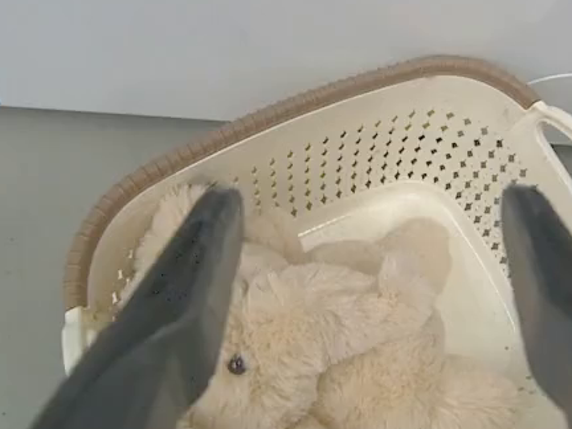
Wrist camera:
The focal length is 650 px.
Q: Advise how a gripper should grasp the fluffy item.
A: Squeeze its soft body gently.
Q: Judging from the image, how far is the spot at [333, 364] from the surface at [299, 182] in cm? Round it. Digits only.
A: 14
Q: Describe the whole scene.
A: A cream plastic basket with a brown rim sits on a gray surface beside a pale, light-colored panel. Inside it lies fluffy beige plush with a dark, shiny eye. Two dark gripper fingers reach in from the left and right edges of the view.
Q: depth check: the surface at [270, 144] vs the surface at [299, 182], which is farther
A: surface at [299, 182]
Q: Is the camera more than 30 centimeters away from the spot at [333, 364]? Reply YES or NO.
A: YES
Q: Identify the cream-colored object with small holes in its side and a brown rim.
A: It is a plastic basket.
